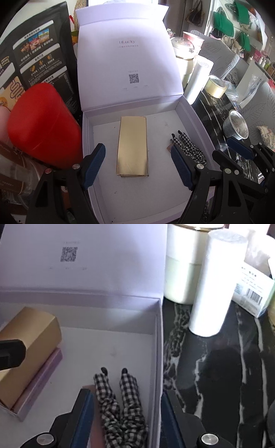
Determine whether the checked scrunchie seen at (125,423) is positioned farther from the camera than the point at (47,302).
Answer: No.
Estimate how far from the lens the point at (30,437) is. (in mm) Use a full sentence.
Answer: From the lens, the point at (30,437) is about 184 mm away.
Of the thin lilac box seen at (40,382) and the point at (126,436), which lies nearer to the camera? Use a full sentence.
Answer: Between the point at (126,436) and the thin lilac box seen at (40,382), the nearer to the camera turns out to be the point at (126,436).
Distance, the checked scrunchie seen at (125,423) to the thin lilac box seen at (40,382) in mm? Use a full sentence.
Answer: The real-world distance between the checked scrunchie seen at (125,423) and the thin lilac box seen at (40,382) is approximately 98 mm.
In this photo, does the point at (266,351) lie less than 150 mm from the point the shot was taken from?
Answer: No.
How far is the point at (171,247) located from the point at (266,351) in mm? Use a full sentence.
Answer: The Euclidean distance from the point at (171,247) to the point at (266,351) measures 189 mm.
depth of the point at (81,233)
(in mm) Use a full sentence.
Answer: The point at (81,233) sits 249 mm from the camera.
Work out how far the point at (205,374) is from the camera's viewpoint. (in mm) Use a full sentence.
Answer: The point at (205,374) appears at a camera distance of 249 mm.
